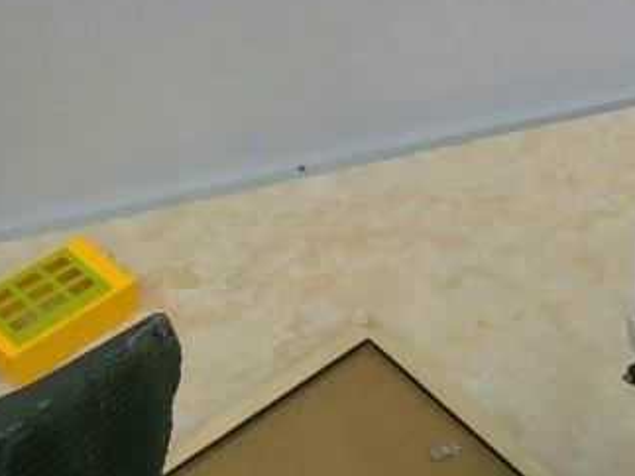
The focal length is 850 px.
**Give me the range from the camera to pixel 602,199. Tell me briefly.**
I'd say 0.743 m.

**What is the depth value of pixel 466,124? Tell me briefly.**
Somewhere near 0.823 m.

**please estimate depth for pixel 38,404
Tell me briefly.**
It's 0.106 m away.

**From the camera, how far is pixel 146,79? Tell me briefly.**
Close to 0.674 m.

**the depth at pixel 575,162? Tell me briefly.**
That's 0.781 m.

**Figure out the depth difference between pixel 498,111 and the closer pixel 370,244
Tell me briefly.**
Looks like 0.132 m.

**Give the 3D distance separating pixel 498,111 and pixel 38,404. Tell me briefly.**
0.766 m

